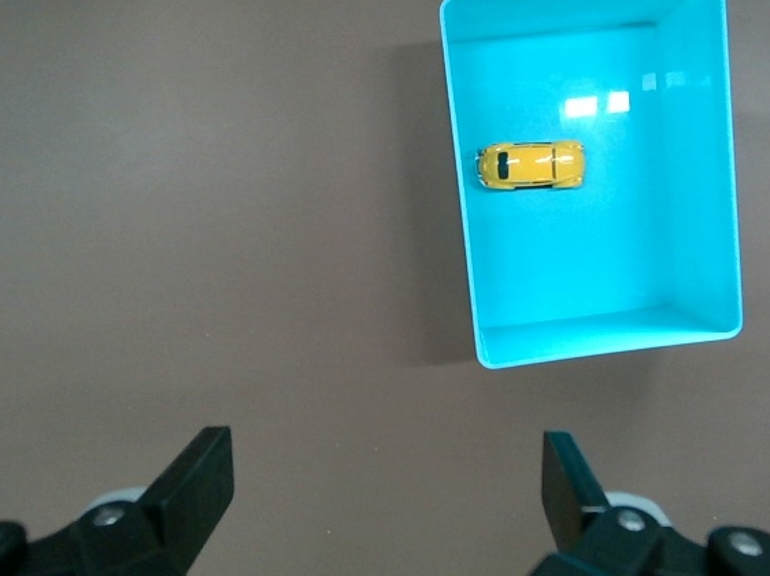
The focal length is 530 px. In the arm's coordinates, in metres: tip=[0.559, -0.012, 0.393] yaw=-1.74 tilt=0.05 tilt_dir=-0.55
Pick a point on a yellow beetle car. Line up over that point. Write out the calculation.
Yellow beetle car: pixel (529, 166)
Spot straight below the gripper: (405, 280)
Offset right in the picture ≈ 0.121 m
Offset up in the picture ≈ 0.115 m
Picture right, in the arm's axes = (cos(yaw), sin(yaw)) = (cos(-1.74), sin(-1.74)) = (-0.168, -0.986)
Picture up, in the arm's axes = (-sin(yaw), cos(yaw)) = (0.986, -0.168)
Move = offset right × picture right + offset up × picture up = 0.121 × (-0.168, -0.986) + 0.115 × (0.986, -0.168) = (0.093, -0.139) m
Goal = tip + move = (0.559, -0.012) + (0.093, -0.139) = (0.652, -0.151) m
Distance to move = √(0.093² + (-0.139)²) = 0.167 m
Lined up before moving (within 0.02 m)? 0.167 ≥ 0.02, so no
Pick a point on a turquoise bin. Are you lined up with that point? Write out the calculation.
Turquoise bin: pixel (729, 179)
Spot straight below the gripper: (405, 280)
Offset right in the picture ≈ 0.275 m
Offset up in the picture ≈ 0.096 m
Picture right, in the arm's axes = (cos(yaw), sin(yaw)) = (cos(-1.74), sin(-1.74)) = (-0.168, -0.986)
Picture up, in the arm's axes = (-sin(yaw), cos(yaw)) = (0.986, -0.168)
Move = offset right × picture right + offset up × picture up = 0.275 × (-0.168, -0.986) + 0.096 × (0.986, -0.168) = (0.048, -0.287) m
Goal = tip + move = (0.559, -0.012) + (0.048, -0.287) = (0.607, -0.299) m
Distance to move = √(0.048² + (-0.287)²) = 0.291 m
Lined up (within 0.02 m)? 0.291 ≥ 0.02, so no
